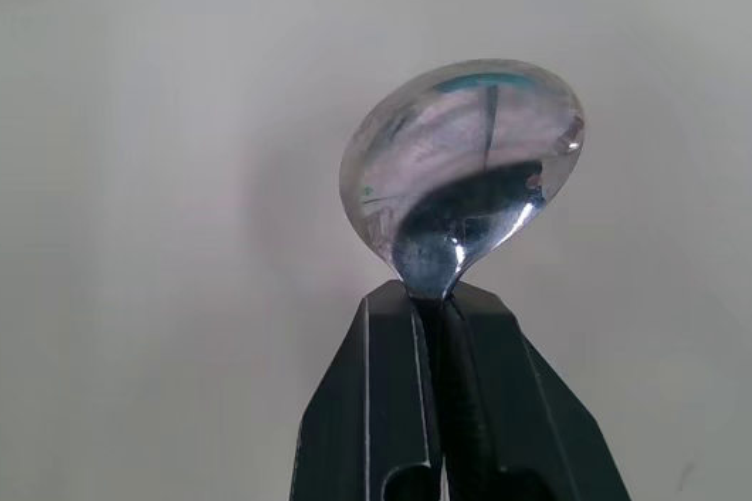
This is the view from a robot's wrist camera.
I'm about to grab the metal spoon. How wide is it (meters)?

Roughly 0.046 m.

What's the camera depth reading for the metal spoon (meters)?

Roughly 0.091 m.

